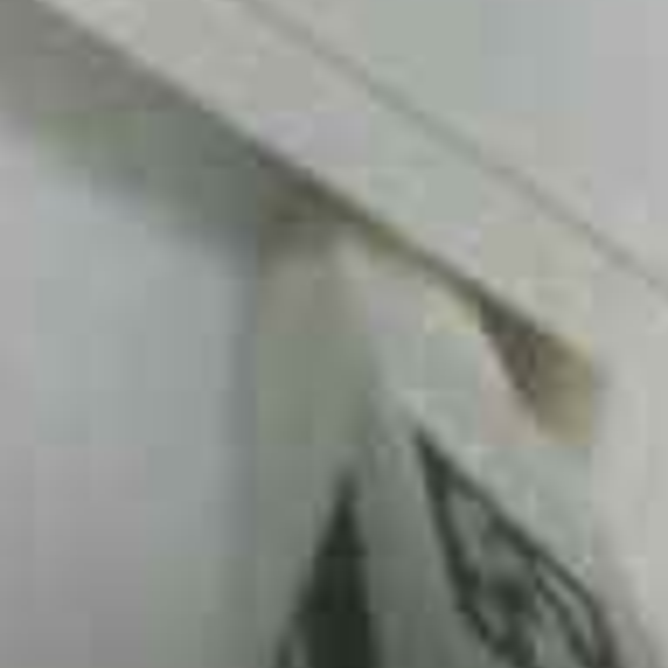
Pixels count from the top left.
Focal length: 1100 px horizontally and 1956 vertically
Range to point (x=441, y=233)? 11.6cm
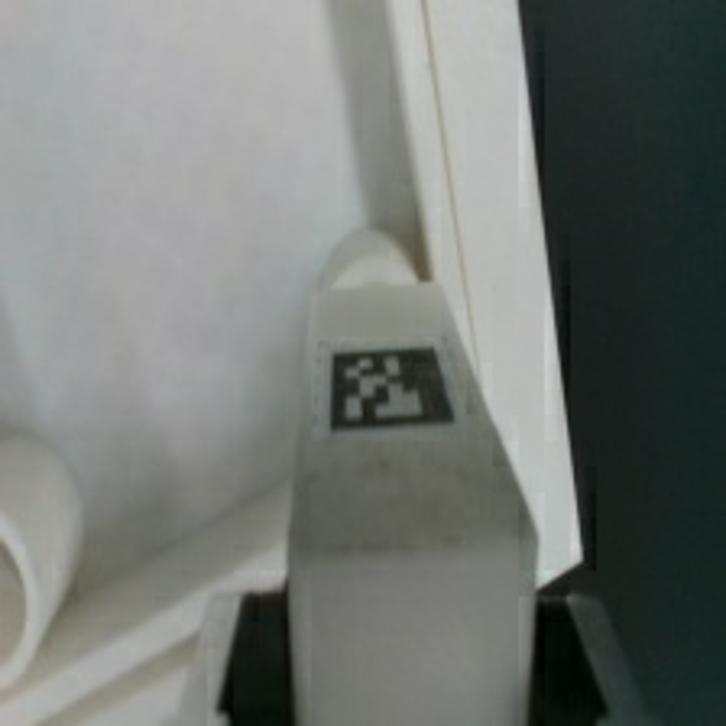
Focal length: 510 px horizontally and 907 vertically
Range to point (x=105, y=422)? 15.5cm
